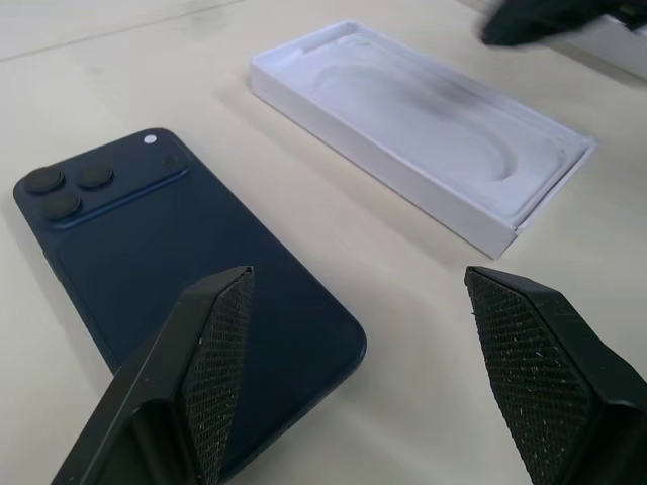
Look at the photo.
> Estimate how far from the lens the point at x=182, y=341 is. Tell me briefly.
About 66 mm.
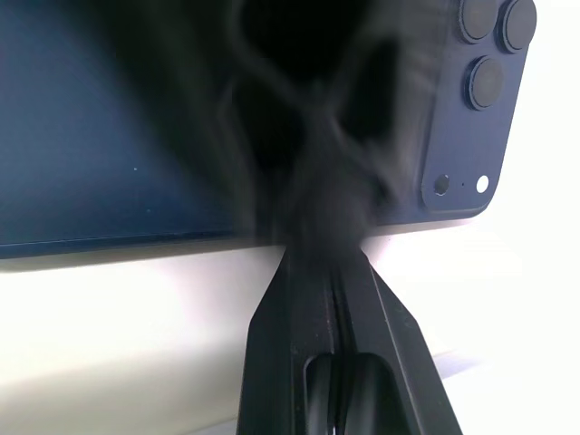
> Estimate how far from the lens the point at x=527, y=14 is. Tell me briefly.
About 135 mm.
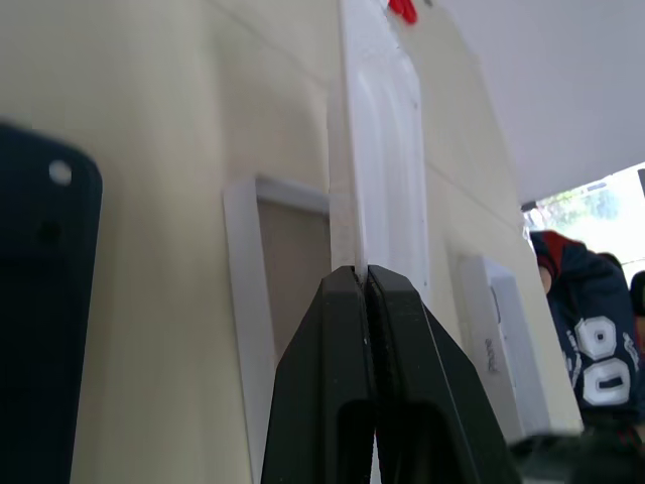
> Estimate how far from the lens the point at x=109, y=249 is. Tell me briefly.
About 132 mm.
